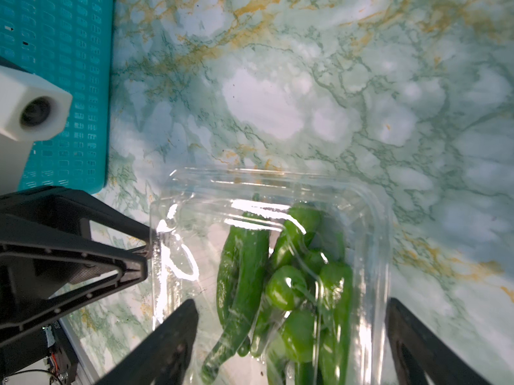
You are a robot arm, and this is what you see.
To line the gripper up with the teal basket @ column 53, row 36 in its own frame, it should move 23.8 cm to the left and 11.9 cm up.
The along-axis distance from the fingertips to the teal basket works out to 19.7 cm.
